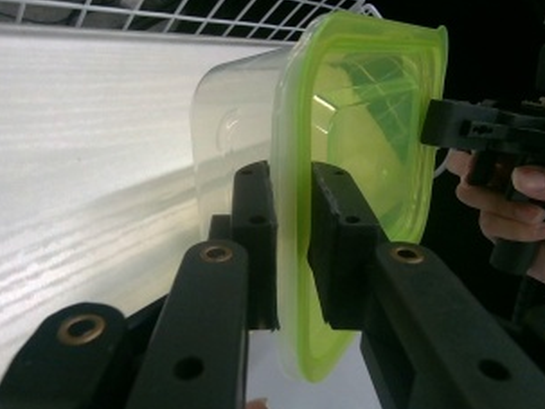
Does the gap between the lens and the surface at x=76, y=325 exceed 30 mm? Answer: yes
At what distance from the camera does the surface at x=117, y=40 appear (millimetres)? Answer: Maybe 187 mm.
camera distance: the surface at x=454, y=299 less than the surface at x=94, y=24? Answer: yes
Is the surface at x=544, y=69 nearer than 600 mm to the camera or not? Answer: yes
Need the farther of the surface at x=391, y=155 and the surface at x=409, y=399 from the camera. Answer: The surface at x=391, y=155 sits farther back.
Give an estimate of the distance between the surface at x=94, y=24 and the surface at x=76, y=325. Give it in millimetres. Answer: Best guess: 165 mm.
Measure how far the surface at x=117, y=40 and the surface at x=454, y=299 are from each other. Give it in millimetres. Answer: My estimate is 188 mm.
